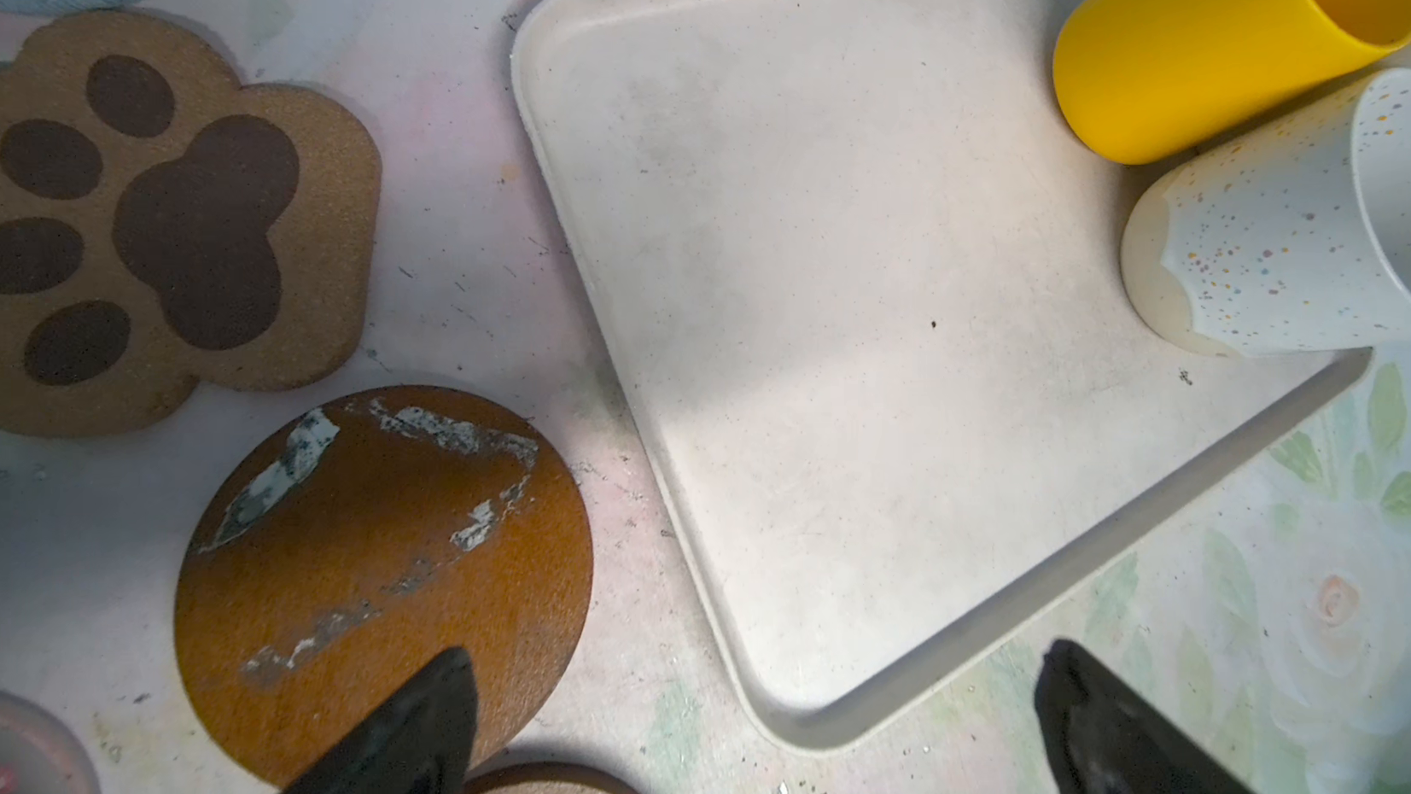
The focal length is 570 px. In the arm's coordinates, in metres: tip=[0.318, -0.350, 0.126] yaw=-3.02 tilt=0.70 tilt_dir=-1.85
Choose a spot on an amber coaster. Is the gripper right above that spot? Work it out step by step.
Amber coaster: pixel (381, 576)
Where the gripper would land: (649, 545)
Gap right in the picture ≈ -0.080 m
Gap up in the picture ≈ -0.002 m
Picture right, in the arm's axes = (cos(yaw), sin(yaw)) = (cos(-3.02), sin(-3.02)) = (-0.993, -0.121)
Picture up, in the arm's axes = (-sin(yaw), cos(yaw)) = (0.121, -0.993)
Move = gap right × picture right + gap up × picture up = -0.080 × (-0.993, -0.121) + (-0.002) × (0.121, -0.993) = (0.079, 0.012) m
Goal = tip + move = (0.318, -0.350) + (0.079, 0.012) = (0.397, -0.338) m
Length of the move = √(0.079² + 0.012²) = 0.080 m
Lined up (within 0.02 m)? 0.080 ≥ 0.02, so no
